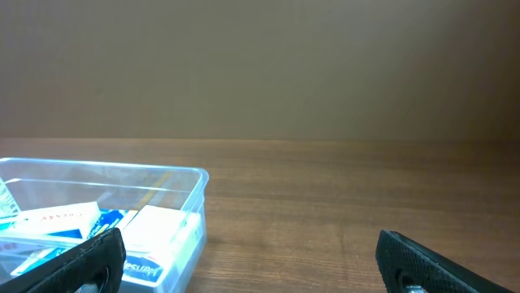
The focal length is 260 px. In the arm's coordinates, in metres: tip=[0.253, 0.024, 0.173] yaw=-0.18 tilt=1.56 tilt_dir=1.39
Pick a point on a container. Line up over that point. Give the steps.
Container: pixel (42, 183)
Going straight down, the gripper lands: below the picture
Offset right in the picture ≈ -0.314 m
Offset up in the picture ≈ 0.244 m
Picture right, in the arm's axes = (cos(yaw), sin(yaw)) = (cos(-0.18), sin(-0.18)) = (0.984, -0.179)
Picture up, in the arm's axes = (-sin(yaw), cos(yaw)) = (0.179, 0.984)
Move = offset right · picture right + offset up · picture up = -0.314 · (0.984, -0.179) + 0.244 · (0.179, 0.984) = (-0.265, 0.296) m
Goal = tip + move = (0.253, 0.024) + (-0.265, 0.296) = (-0.012, 0.320) m
Distance to move = √((-0.265)² + 0.296²) = 0.397 m
Lined up before moving (within 0.02 m)? 0.397 ≥ 0.02, so no
